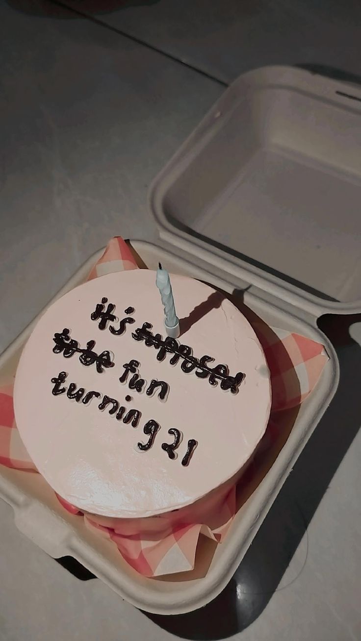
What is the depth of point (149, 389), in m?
0.36
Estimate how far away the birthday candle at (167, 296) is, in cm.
34.8
